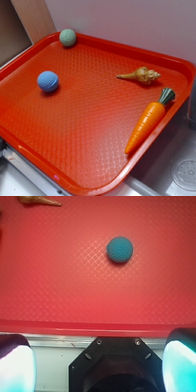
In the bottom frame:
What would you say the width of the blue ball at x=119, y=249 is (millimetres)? 41 millimetres
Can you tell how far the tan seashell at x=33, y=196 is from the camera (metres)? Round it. 0.30 metres
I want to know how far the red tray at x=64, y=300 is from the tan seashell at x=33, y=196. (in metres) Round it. 0.19 metres
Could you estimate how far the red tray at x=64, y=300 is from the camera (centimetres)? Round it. 29 centimetres
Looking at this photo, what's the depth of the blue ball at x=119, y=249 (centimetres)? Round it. 26 centimetres
